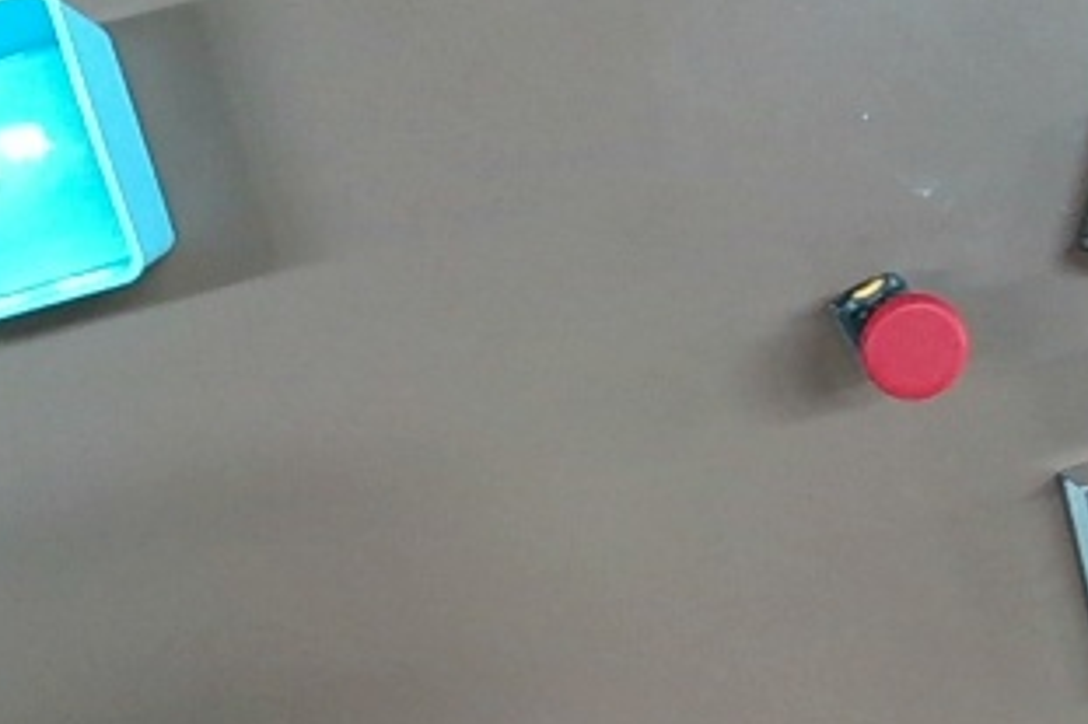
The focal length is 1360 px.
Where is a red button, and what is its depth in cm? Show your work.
Location: (914, 334)
Opposite edges: (862, 344), (970, 344)
Apparent span = 970 - 862 = 108 px
Actual span ≈ 3.9 cm
Depth = focal length × actual span / apparent span = 1360 × 3.9 / 108 = 49.1 cm
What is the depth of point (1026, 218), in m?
0.553
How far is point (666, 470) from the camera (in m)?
0.575
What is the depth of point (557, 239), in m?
0.556
